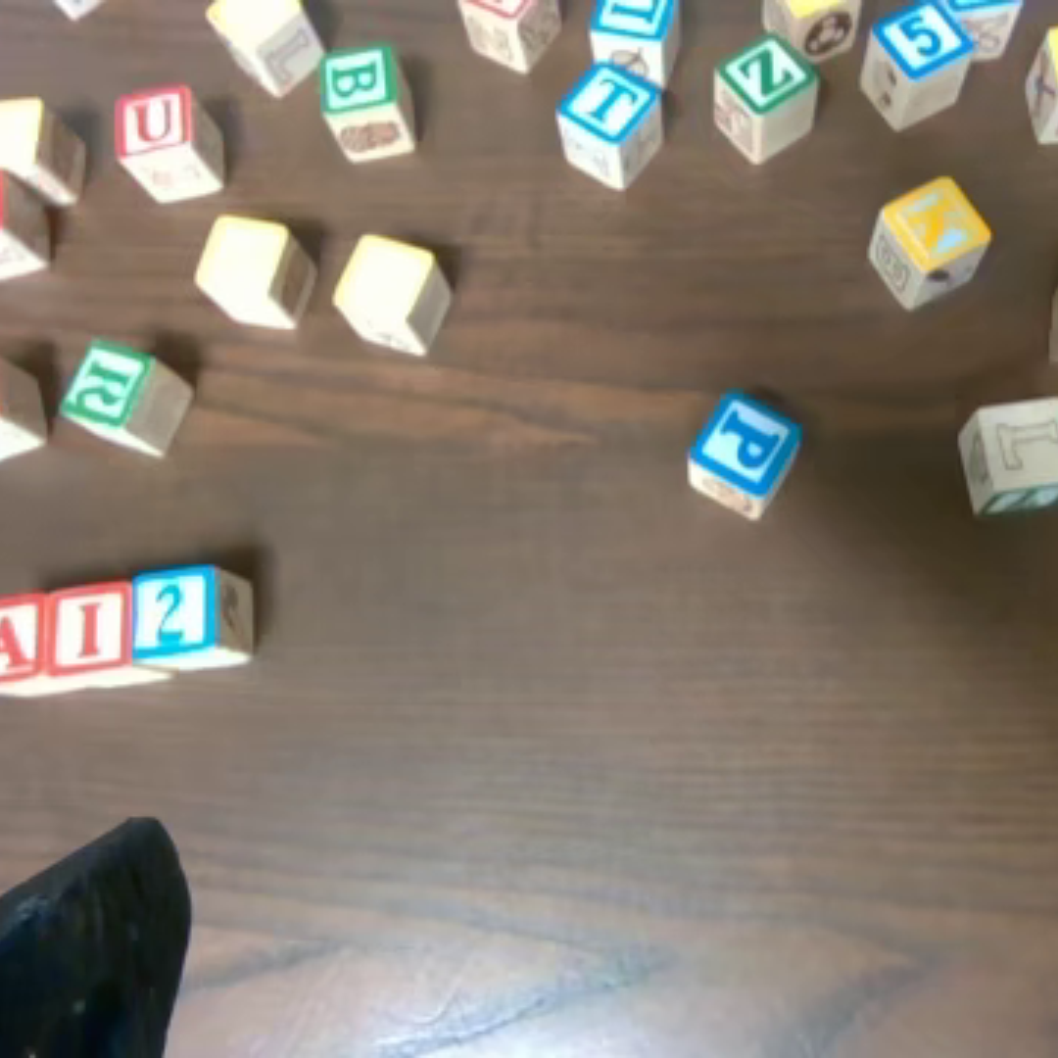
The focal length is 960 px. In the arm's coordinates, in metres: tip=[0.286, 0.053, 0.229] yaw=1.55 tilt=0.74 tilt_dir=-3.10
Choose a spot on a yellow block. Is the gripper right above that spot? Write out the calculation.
Yellow block: at (933, 218)
Where the gripper would land: (684, 845)
Error right in the picture ≈ 0.093 m
Error up in the picture ≈ 0.214 m
Picture right, in the arm's axes = (cos(yaw), sin(yaw)) = (cos(1.55), sin(1.55)) = (0.021, 1.000)
Picture up, in the arm's axes = (-sin(yaw), cos(yaw)) = (-1.000, 0.021)
Move = error right × picture right + error up × picture up = 0.093 × (0.021, 1.000) + 0.214 × (-1.000, 0.021) = (-0.212, 0.097) m
Target = tip + move = (0.286, 0.053) + (-0.212, 0.097) = (0.074, 0.150) m
Length of the move = √((-0.212)² + 0.097²) = 0.233 m
Lined up (within 0.02 m)? 0.233 ≥ 0.02, so no
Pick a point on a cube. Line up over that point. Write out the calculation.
Cube: at (1018, 436)
Where the gripper would land: (684, 845)
Error right in the picture ≈ 0.114 m
Error up in the picture ≈ 0.130 m
Picture right, in the arm's axes = (cos(yaw), sin(yaw)) = (cos(1.55), sin(1.55)) = (0.021, 1.000)
Picture up, in the arm's axes = (-sin(yaw), cos(yaw)) = (-1.000, 0.021)
Move = error right × picture right + error up × picture up = 0.114 × (0.021, 1.000) + 0.130 × (-1.000, 0.021) = (-0.128, 0.117) m
Target = tip + move = (0.286, 0.053) + (-0.128, 0.117) = (0.158, 0.170) m
Length of the move = √((-0.128)² + 0.117²) = 0.173 m
Lined up to begin with (within 0.02 m)? 0.173 ≥ 0.02, so no
